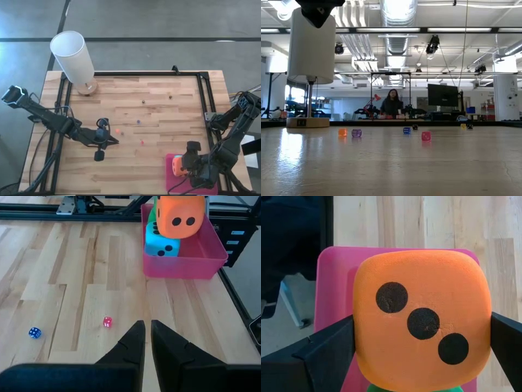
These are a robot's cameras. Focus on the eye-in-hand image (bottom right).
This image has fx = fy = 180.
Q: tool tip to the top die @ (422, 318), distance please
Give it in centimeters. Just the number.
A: 1.4
